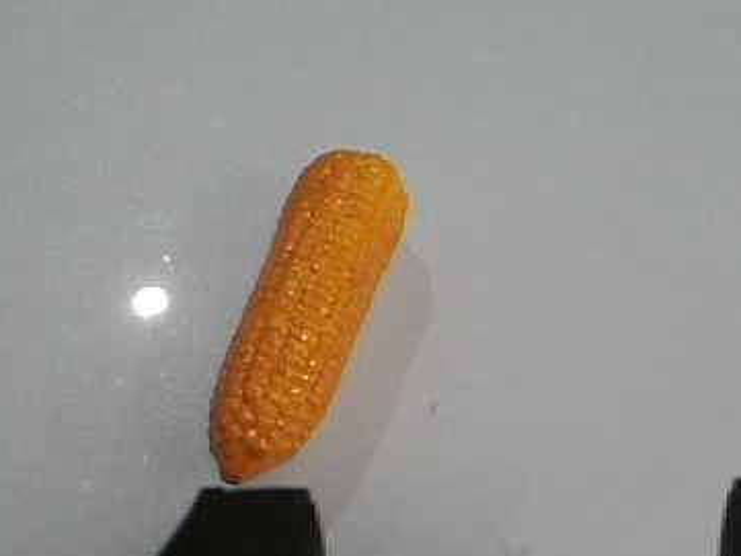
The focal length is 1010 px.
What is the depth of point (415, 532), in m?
0.35
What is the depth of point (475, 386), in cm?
38.7
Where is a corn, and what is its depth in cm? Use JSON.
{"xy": [343, 216], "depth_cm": 36.6}
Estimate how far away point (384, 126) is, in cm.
45.1
